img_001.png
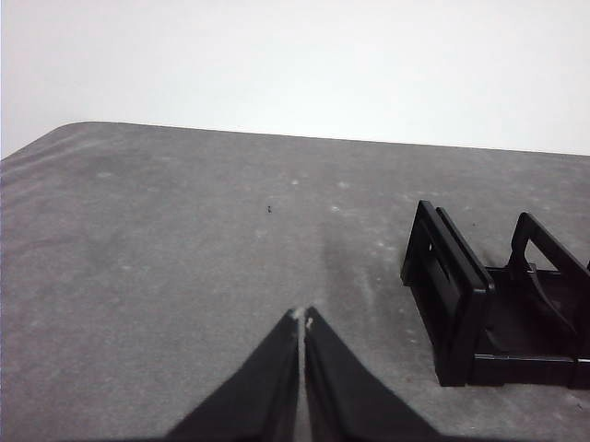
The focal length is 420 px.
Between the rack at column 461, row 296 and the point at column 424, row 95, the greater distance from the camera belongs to the point at column 424, row 95.
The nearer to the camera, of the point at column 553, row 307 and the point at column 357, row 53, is the point at column 553, row 307.
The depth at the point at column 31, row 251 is 37.7 cm.
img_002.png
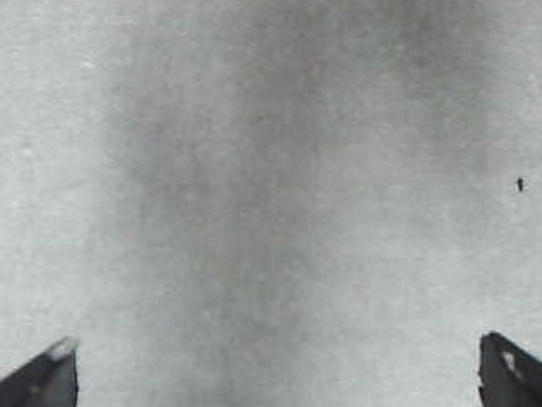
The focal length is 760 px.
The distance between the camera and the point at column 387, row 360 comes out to 28.3 cm.
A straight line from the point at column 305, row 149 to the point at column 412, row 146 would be 4.1 cm long.
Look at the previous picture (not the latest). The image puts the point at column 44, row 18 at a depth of 64.2 cm.
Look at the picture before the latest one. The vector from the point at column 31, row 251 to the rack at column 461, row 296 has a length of 36.0 cm.
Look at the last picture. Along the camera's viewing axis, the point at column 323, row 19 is 29.8 cm out.
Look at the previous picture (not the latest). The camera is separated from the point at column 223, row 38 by 65.3 cm.
